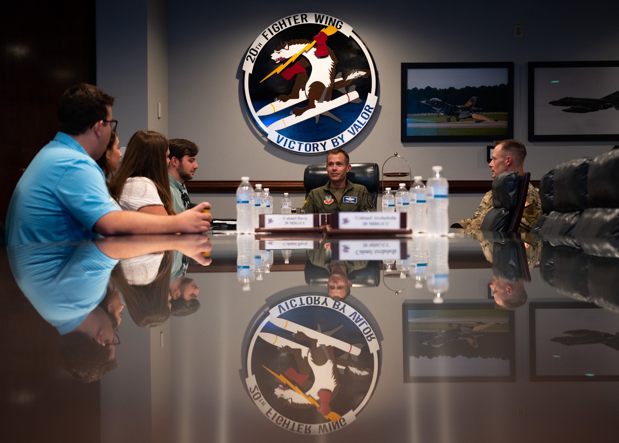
Quick check: width of the plastic water bottle at pixel [437, 202] in m? Answer in a sentence.
The width across the plastic water bottle at pixel [437, 202] works out to 0.07 metres.

Estimate the physical length of the plastic water bottle at pixel [437, 202] from the picture. I need it in m. Answer in a sentence.
In real life, the plastic water bottle at pixel [437, 202] is about 0.22 metres long.

Tell me the distance from the camera to the plastic water bottle at pixel [437, 202]. I need it in m. Answer in a sentence.
In camera coordinates, the plastic water bottle at pixel [437, 202] has a depth of 2.22 metres.

